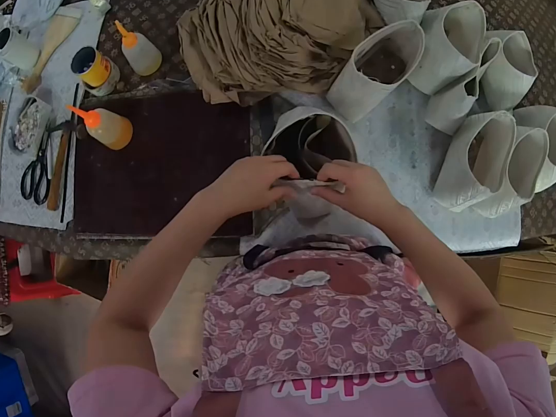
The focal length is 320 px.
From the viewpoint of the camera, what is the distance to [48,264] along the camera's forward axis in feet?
4.48

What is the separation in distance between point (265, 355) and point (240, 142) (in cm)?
45.4

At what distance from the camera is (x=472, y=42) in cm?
52.0

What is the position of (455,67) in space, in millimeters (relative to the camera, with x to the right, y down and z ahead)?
(323, -247, 470)

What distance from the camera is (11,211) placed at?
614 millimetres

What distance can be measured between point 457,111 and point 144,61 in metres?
0.62

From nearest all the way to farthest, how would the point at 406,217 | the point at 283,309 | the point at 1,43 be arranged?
the point at 283,309, the point at 406,217, the point at 1,43

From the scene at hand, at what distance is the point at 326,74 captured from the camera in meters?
0.57

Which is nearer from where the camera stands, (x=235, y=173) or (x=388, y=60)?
(x=235, y=173)

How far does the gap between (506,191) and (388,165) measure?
0.819 feet

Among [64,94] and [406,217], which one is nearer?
[406,217]

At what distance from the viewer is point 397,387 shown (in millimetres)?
206

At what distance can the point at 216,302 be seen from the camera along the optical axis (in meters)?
0.30

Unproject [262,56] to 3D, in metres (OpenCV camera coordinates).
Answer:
(-0.028, -0.273, 0.530)

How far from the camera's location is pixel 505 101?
1.806ft

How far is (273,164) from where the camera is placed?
44.8 cm

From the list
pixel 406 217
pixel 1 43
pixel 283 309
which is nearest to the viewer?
pixel 283 309

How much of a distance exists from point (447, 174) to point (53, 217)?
33.85 inches

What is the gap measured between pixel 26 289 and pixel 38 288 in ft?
0.39

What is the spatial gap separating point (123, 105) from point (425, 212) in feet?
2.21

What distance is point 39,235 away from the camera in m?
0.62

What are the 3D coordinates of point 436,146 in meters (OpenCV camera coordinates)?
(0.341, -0.127, 0.618)

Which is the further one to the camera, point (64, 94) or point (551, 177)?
point (64, 94)
